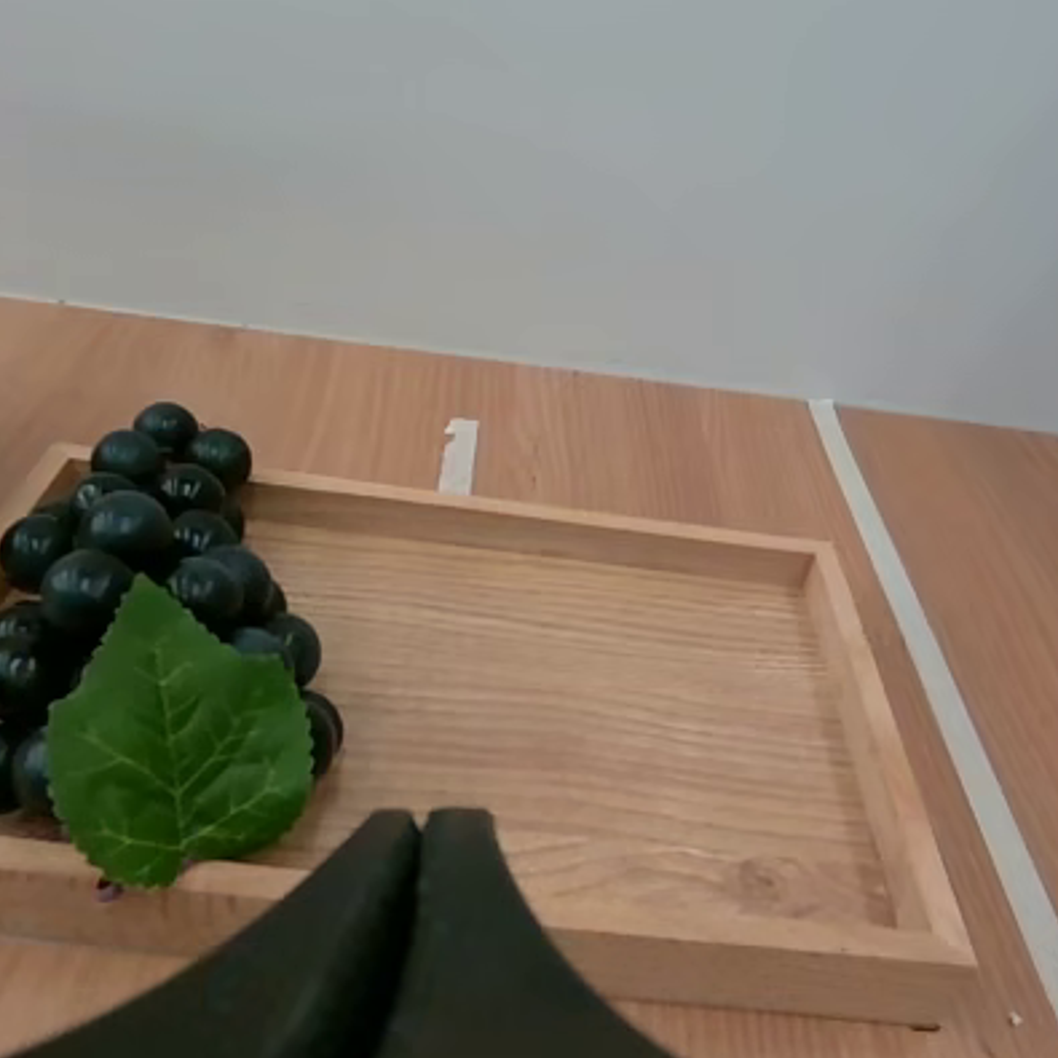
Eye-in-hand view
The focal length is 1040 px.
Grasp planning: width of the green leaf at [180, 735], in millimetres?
Looks like 52mm.
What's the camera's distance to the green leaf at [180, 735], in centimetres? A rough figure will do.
Depth: 21cm.
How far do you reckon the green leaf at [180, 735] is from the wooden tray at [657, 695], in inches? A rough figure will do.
6in or so.
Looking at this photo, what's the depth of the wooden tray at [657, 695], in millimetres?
303mm or so.
